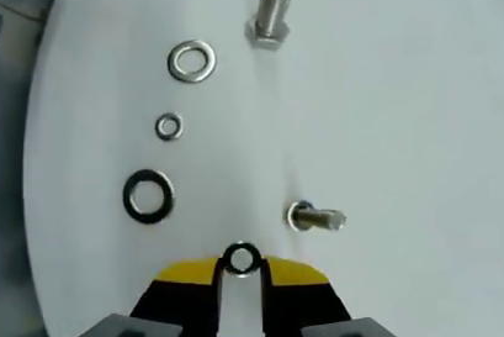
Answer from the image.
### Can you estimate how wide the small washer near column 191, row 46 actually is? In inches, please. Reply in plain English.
A gripper closing on the small washer near column 191, row 46 needs an opening of about 1.4 inches.

